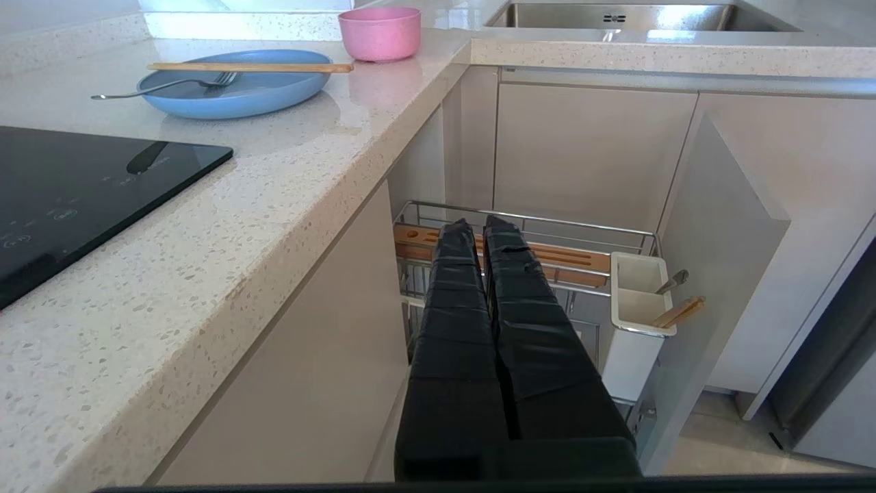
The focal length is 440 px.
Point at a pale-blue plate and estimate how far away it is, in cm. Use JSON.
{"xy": [239, 99], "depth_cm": 42.2}
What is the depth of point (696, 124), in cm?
70.6
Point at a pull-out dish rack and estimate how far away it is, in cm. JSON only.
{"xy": [569, 255], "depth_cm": 69.7}
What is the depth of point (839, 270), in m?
0.79
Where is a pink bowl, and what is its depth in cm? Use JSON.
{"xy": [380, 32], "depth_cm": 57.8}
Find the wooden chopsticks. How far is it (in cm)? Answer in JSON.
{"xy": [250, 68], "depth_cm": 48.0}
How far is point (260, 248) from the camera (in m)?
0.26
